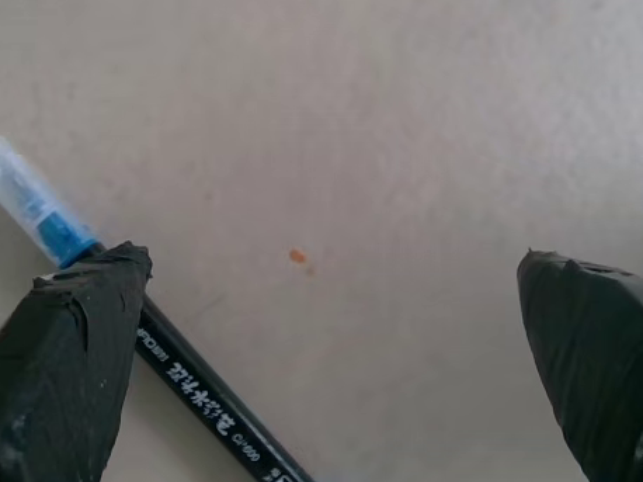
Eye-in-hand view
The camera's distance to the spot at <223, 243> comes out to 14.2 centimetres.
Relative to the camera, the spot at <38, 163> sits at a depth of 13.2 centimetres.
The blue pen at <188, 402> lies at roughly 13.2 centimetres from the camera.
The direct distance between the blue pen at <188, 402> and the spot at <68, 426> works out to 7.0 centimetres.
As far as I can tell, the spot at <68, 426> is 6.4 centimetres from the camera.
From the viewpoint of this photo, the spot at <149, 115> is 13.7 centimetres away.
